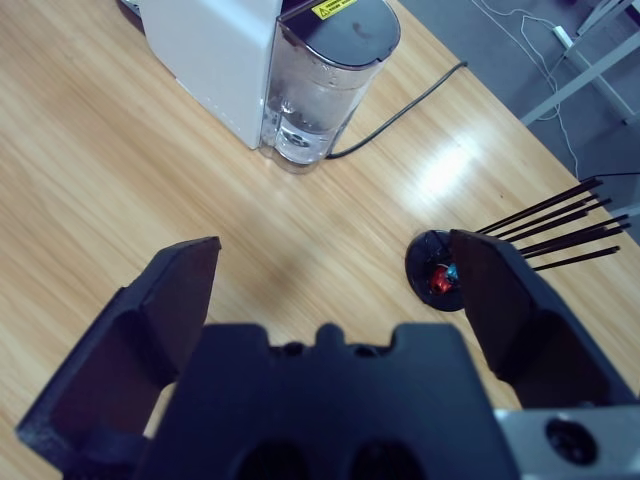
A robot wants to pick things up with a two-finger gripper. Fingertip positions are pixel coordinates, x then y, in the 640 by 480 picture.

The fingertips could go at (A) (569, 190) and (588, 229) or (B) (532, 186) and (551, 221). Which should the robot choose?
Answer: A

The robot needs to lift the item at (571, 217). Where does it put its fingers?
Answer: [[571, 190], [588, 223]]

